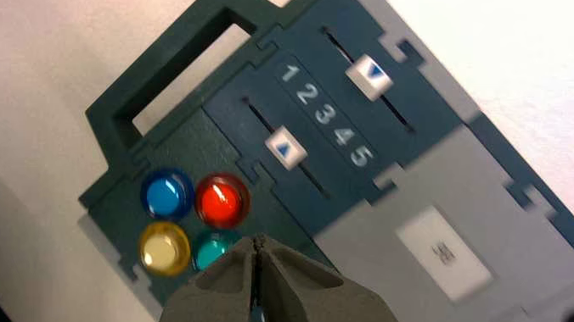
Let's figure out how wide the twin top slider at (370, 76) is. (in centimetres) roughly 1.4cm
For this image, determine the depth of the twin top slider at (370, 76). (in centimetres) roughly 18.0cm
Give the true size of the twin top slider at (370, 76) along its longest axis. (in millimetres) roughly 21mm
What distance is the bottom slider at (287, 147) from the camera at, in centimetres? roughly 19.7cm
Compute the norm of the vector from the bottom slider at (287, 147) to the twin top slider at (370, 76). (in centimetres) roughly 5.5cm
